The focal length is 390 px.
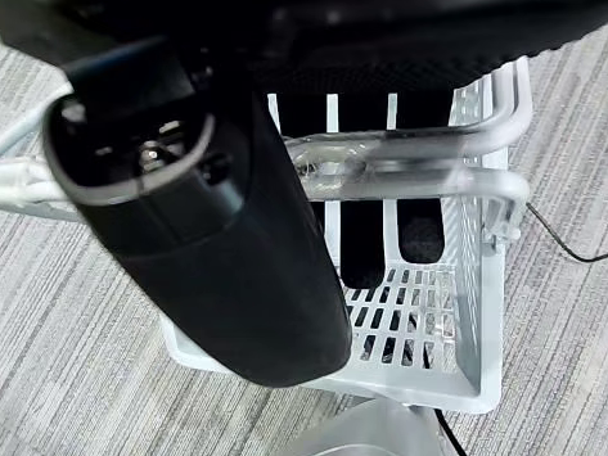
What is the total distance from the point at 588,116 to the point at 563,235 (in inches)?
8.51

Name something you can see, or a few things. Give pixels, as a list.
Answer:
- handle (437, 180)

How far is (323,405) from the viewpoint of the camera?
25.93 inches

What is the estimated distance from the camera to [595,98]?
636mm

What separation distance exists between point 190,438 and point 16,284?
451 mm

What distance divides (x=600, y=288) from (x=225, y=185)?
0.73 meters

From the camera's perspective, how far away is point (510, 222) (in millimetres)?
131

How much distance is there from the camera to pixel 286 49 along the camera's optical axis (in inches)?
2.16

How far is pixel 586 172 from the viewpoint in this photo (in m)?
0.62

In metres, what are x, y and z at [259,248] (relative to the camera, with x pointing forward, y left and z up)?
(0.060, 0.007, -0.003)

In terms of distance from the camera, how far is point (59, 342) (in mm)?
763

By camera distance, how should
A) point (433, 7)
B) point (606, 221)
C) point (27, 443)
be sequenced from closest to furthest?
point (433, 7), point (606, 221), point (27, 443)

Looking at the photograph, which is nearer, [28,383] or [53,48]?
[53,48]

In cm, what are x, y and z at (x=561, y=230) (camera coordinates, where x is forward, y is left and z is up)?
(61.5, -42.5, -0.4)

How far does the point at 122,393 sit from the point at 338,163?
0.77m

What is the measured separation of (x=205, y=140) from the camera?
0.05 metres

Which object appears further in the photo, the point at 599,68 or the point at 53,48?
the point at 599,68

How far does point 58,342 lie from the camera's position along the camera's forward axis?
764mm
